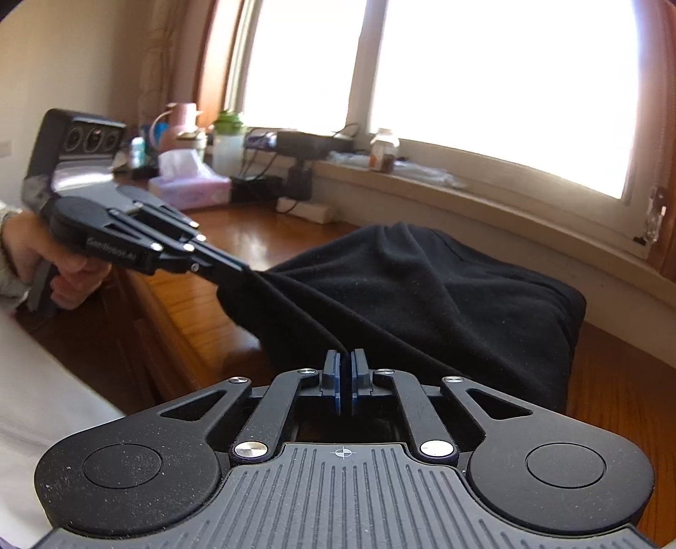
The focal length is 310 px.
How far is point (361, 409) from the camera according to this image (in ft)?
0.318

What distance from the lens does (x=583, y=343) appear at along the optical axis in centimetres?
33.3

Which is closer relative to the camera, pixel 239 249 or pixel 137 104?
pixel 239 249

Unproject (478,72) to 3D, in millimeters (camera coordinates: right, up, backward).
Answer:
(259, 416, -497)

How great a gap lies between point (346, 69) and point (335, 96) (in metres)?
0.083

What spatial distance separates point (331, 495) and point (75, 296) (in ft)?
0.847

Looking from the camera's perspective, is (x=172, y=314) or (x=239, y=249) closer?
(x=172, y=314)

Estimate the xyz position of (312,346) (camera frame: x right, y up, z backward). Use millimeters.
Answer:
(-19, -35, -171)

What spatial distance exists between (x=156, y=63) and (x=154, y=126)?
56.9 cm

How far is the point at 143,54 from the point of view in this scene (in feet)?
3.322

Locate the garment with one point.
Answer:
[423, 287]

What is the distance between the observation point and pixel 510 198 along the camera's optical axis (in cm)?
51.2

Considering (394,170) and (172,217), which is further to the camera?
(394,170)

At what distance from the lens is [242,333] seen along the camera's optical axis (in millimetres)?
267

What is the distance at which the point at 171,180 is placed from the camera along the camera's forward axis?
54.9cm

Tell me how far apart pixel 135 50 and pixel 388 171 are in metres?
1.569

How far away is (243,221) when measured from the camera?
0.552 m

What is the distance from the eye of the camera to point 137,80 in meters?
1.107

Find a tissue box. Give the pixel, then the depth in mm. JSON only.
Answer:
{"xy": [186, 188], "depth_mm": 550}
